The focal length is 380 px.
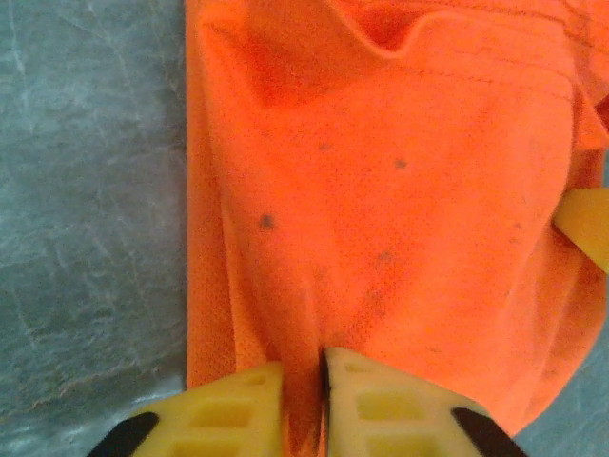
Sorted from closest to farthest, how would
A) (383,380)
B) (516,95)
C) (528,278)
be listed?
1. (383,380)
2. (516,95)
3. (528,278)

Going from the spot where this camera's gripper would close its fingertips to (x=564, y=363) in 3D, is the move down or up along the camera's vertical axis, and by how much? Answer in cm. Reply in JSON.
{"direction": "down", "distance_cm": 2.7}

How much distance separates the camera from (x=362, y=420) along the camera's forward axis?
0.06m

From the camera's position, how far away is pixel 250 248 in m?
0.09

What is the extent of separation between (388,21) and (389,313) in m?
0.09

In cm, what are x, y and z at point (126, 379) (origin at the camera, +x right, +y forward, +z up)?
(-4.4, 9.5, -3.8)

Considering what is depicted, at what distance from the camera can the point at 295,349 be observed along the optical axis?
0.09m

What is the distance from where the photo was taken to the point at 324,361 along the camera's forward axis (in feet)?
0.30

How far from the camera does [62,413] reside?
0.09 m

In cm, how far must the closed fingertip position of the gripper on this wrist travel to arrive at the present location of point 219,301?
2.8

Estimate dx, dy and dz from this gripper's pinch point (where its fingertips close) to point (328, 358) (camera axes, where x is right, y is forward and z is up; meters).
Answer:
(0.005, -0.008, 0.005)

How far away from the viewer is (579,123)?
15.9 cm

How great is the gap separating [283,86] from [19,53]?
58 mm

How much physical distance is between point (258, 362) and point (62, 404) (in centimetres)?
4.8

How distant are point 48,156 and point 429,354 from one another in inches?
4.98

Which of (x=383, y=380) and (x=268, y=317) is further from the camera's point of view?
(x=268, y=317)

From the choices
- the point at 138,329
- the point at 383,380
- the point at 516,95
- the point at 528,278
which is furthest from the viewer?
the point at 528,278

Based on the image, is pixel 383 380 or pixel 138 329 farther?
pixel 138 329

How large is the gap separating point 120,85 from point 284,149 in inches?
1.67

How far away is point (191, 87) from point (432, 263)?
0.09 meters

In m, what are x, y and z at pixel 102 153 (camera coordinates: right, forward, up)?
(-0.045, 0.085, 0.017)

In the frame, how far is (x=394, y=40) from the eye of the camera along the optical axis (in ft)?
0.37

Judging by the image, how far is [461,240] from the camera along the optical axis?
133 millimetres

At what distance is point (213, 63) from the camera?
0.09 m

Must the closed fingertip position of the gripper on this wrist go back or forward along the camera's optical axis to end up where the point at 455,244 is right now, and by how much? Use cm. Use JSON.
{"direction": "forward", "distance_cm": 3.8}

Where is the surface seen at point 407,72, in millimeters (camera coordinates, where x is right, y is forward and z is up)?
(34, 117, 49)

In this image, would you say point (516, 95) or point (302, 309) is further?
point (516, 95)
